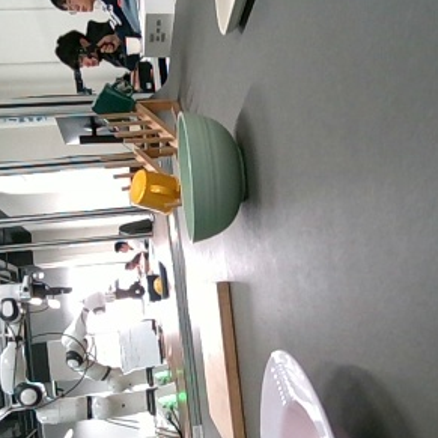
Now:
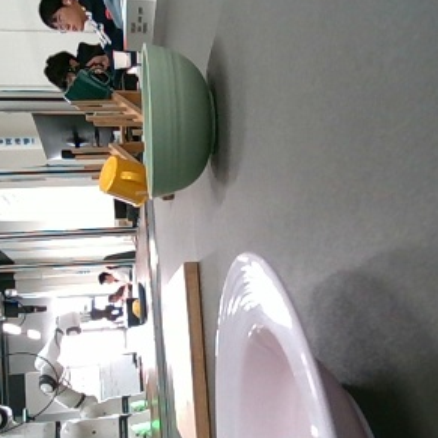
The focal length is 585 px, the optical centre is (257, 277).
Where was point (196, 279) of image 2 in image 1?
[228, 297]
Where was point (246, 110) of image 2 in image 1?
[274, 193]
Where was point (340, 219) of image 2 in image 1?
[354, 329]
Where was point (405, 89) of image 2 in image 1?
[397, 273]
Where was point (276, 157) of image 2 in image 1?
[302, 249]
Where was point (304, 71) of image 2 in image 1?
[325, 203]
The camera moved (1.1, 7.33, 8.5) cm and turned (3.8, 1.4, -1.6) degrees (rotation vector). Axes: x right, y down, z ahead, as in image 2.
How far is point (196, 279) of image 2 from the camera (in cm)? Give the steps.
In image 1: (228, 297)
Lens distortion: small
Without the rotation = (228, 297) rotated by (-3.8, -1.4, 1.6) degrees = (212, 335)
Parallax in y = 335 − 279 = 56 px
Pixels from centre = 335 − 277 = 58 px
Depth = (focal length × move down − pixels from centre × move ahead) ÷ parallax = (585 × 7.33 − 58 × 8.5) ÷ 56 = (4288.05 − 493) ÷ 56 = 3795.05 ÷ 56 = 67.8 cm
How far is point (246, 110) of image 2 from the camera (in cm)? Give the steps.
In image 1: (274, 193)
Lens distortion: small
Without the rotation = (274, 193) rotated by (-3.8, -1.4, 1.6) degrees = (261, 233)
Parallax in y = 233 − 110 = 123 px
Pixels from centre = 233 − 277 = -44 px
Depth = (focal length × move down − pixels from centre × move ahead) ÷ parallax = (585 × 7.33 − (-44) × 8.5) ÷ 123 = (4288.05 − (-374)) ÷ 123 = 4662.05 ÷ 123 = 37.9 cm
